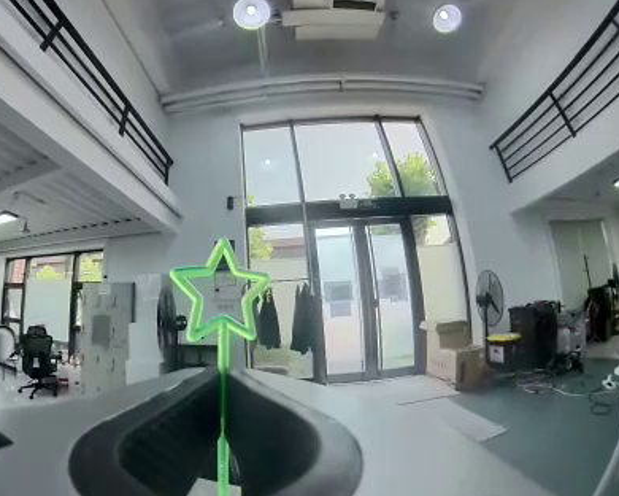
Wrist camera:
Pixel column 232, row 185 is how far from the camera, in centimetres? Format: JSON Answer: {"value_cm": 344.5}
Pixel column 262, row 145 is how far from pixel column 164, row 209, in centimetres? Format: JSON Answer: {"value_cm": 209.6}
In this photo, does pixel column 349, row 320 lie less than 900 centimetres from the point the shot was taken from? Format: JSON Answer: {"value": true}
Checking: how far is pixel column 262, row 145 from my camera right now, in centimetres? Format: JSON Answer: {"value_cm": 396.5}
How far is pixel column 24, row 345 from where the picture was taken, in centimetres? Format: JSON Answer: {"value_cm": 166.3}
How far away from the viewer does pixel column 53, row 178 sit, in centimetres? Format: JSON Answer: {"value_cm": 152.9}
